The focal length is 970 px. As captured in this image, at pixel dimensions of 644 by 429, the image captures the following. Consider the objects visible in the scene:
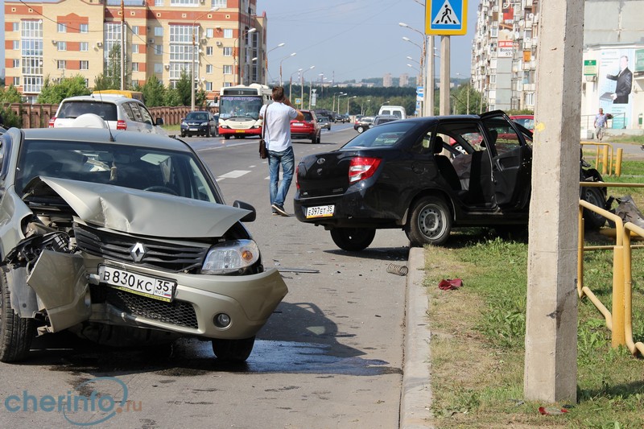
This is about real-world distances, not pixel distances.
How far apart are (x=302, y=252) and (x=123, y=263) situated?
6413mm

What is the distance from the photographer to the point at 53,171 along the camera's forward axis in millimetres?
7312

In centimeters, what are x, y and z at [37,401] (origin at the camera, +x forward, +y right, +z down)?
(550, -161, 106)

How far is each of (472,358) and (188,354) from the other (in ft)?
6.57

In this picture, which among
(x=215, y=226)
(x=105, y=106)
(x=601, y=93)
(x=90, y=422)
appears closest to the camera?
(x=90, y=422)

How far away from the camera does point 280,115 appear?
16297 millimetres

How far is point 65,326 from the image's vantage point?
231 inches

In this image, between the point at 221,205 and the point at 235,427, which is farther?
the point at 221,205

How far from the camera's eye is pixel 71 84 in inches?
3081

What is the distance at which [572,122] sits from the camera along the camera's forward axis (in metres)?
5.11

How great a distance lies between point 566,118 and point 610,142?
177ft

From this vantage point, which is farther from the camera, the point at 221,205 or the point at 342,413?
the point at 221,205

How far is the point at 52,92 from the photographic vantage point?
253ft

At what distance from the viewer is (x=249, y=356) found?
22.7 feet

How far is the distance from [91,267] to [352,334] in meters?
2.58

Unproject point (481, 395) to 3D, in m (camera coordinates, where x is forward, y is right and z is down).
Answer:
(5.45, 0.90, 1.02)

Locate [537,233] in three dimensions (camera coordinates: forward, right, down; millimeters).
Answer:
(5188, 1151, 103)

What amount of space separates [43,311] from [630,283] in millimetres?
3878

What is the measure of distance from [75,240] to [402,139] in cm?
628

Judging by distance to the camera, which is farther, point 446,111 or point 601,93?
point 601,93

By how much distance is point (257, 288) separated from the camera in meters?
6.23

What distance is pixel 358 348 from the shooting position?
7371mm

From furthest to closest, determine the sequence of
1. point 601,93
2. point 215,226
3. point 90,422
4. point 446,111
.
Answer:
point 601,93 → point 446,111 → point 215,226 → point 90,422
